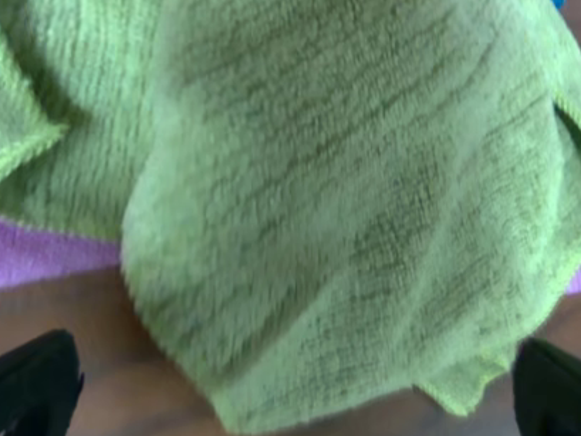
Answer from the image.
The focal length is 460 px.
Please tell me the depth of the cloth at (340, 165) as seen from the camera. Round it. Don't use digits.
Four inches.

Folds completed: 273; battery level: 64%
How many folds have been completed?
273 folds have been completed.

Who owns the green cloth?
I can't tell from the photo.

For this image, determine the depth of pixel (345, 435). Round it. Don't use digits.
Seven inches.

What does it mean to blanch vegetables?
Boil briefly, then cool in ice water.

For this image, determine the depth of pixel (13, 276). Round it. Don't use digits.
Six inches.

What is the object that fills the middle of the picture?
It is a crumpled green cloth.

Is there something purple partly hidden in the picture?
Yes, some purple material is partly covered.

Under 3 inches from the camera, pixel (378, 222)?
Nope.

